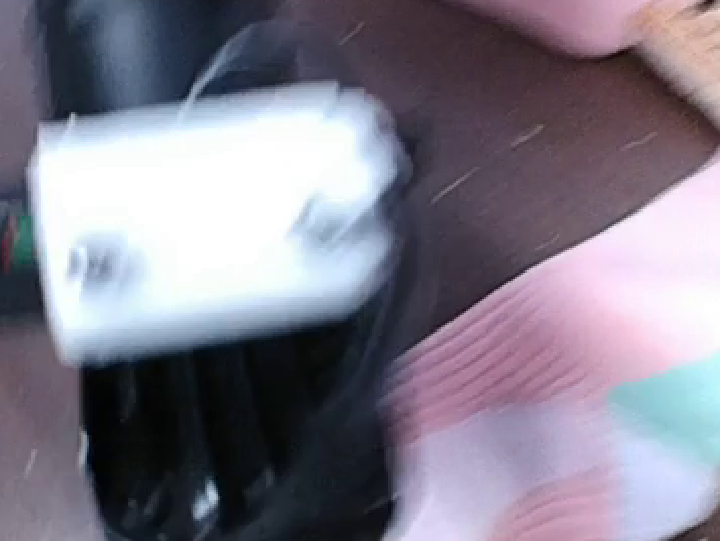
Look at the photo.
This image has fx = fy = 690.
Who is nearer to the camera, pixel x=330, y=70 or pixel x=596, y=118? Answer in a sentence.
It's pixel x=596, y=118.
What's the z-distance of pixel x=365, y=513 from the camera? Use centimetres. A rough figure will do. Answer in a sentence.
The depth is 7 cm.
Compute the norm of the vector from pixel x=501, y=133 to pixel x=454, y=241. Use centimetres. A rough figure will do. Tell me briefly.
Around 6 cm.
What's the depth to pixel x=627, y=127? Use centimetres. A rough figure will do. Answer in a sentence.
Its depth is about 28 cm.
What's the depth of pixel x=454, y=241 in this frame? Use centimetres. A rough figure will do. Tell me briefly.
Roughly 25 cm.
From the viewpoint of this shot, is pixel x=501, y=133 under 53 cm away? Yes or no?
yes
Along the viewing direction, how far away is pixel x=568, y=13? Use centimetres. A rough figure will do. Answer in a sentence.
I'd say 29 cm.
